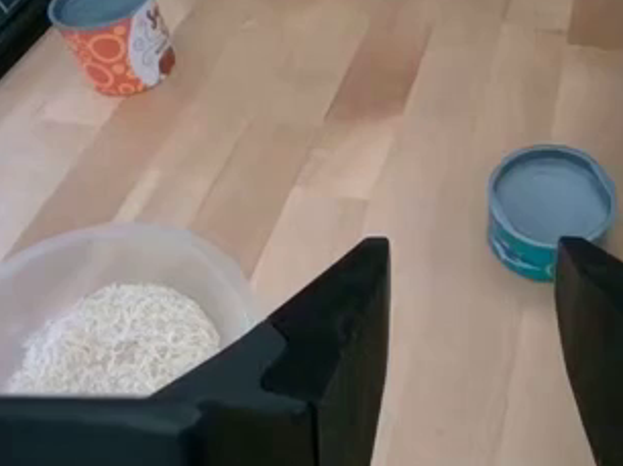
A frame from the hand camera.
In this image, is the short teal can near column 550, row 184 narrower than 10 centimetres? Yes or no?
Yes.
